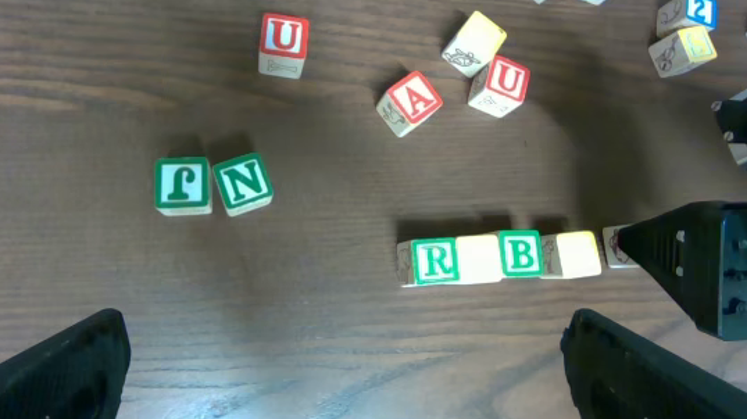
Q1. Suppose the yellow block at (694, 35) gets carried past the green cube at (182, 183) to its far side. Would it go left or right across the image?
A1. left

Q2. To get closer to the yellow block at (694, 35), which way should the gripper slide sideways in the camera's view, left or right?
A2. right

